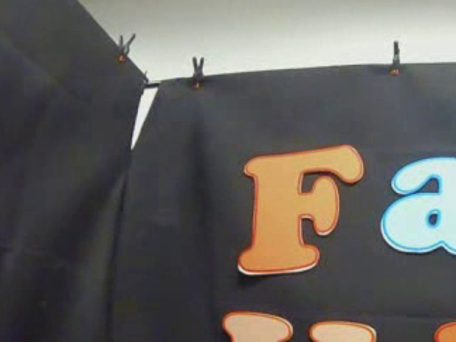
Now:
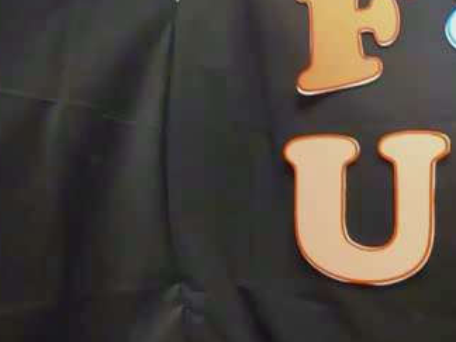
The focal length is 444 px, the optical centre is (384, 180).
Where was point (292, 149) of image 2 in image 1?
[230, 321]
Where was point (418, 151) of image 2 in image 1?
[346, 340]
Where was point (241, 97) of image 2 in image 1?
[185, 258]
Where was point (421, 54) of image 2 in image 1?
[356, 246]
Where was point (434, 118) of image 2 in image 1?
[363, 311]
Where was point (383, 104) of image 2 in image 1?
[317, 292]
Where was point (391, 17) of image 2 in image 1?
[332, 205]
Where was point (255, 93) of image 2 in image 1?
[199, 255]
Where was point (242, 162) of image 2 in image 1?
[184, 320]
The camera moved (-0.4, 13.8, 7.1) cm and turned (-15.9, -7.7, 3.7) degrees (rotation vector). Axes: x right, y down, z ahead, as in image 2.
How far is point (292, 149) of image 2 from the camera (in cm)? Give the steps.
In image 1: (230, 321)
Lens distortion: too large to triangulate
Estimated depth ≈ 71.6 cm
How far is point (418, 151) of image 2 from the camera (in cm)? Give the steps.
In image 1: (346, 340)
Lens distortion: too large to triangulate
Estimated depth ≈ 64.5 cm
